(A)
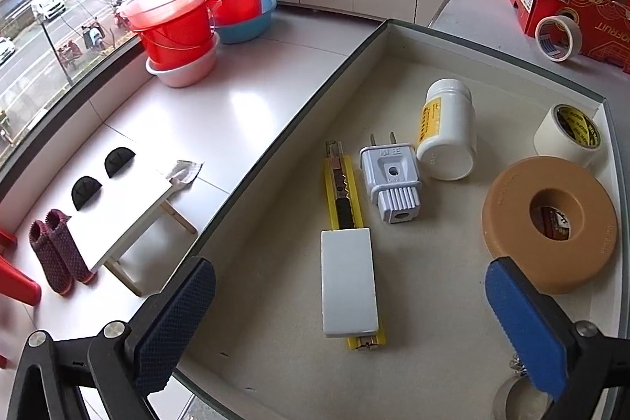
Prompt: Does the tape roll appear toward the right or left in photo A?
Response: Right.

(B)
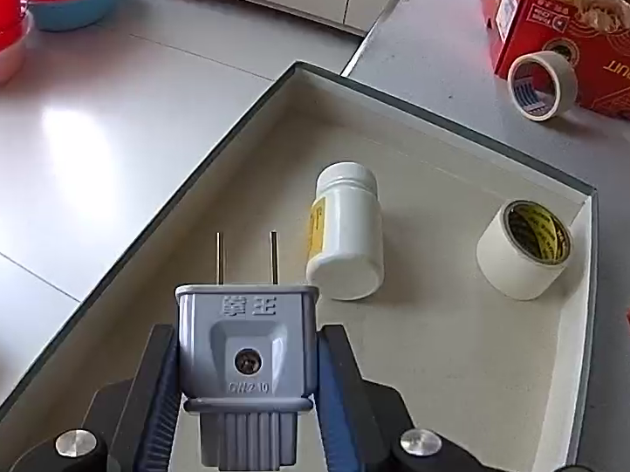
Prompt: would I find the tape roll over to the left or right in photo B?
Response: Right.

